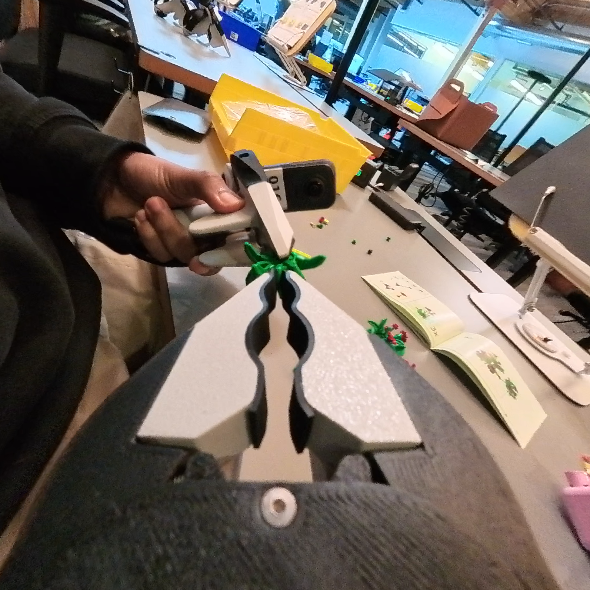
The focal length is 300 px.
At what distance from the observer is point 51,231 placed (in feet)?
0.790

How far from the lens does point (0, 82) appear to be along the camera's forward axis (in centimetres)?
24.0

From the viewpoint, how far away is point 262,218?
171mm

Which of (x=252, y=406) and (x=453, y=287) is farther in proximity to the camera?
(x=453, y=287)

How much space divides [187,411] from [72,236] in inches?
13.75

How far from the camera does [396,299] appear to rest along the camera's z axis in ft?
1.396

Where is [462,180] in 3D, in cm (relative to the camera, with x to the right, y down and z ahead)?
(109.2, -75.1, 203.9)

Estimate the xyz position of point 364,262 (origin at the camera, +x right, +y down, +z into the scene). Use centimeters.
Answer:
(11.2, -5.2, 49.4)

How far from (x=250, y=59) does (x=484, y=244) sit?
3.322 m

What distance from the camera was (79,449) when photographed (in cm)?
5.9

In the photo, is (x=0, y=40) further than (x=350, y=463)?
Yes

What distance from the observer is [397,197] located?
2.911 ft

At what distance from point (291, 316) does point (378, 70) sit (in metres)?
3.112

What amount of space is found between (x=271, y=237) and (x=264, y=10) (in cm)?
599.0

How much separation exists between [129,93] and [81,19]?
3.287 feet

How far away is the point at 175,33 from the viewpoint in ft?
3.253

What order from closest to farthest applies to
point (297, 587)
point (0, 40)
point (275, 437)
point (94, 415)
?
point (297, 587), point (94, 415), point (275, 437), point (0, 40)

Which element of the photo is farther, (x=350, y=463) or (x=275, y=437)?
(x=275, y=437)

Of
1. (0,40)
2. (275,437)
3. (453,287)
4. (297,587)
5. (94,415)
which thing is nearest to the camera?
(297,587)

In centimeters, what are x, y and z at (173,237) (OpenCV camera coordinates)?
(-9.1, -4.2, 21.9)

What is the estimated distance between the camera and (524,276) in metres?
1.907

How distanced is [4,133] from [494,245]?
14.072 feet

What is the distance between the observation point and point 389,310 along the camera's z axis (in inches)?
16.46
